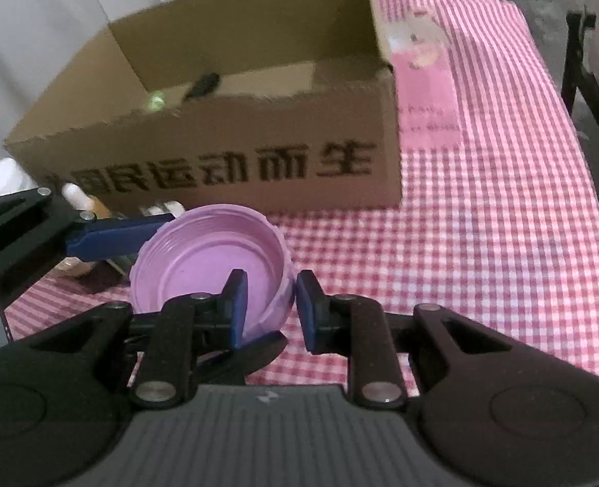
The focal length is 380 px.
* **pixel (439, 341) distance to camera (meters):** 0.078
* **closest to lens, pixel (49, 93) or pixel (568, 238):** pixel (568, 238)
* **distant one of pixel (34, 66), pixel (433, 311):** pixel (34, 66)
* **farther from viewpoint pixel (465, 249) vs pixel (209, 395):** pixel (465, 249)
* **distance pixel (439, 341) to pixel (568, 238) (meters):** 0.212
